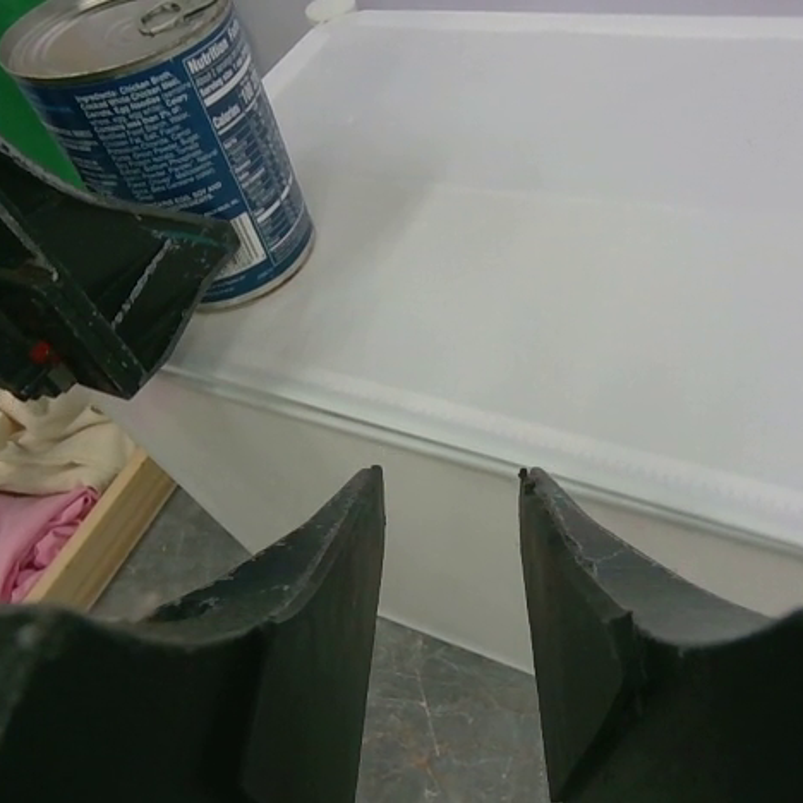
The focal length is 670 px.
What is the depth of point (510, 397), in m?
0.243
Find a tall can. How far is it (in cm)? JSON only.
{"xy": [146, 90], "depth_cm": 22.5}
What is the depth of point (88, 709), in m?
0.036
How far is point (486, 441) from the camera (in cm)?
23.3
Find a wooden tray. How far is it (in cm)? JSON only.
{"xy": [136, 496], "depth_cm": 59.9}
